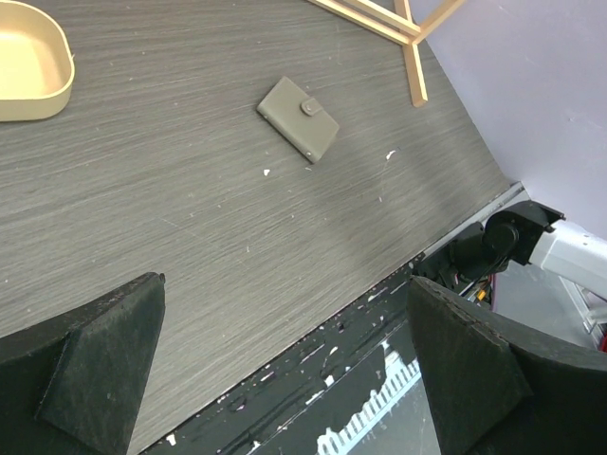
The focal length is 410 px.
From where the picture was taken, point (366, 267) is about 543 mm away.
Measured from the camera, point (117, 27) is 459 mm away.
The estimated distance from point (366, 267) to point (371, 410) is 174 mm.
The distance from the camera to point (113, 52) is 445 mm.
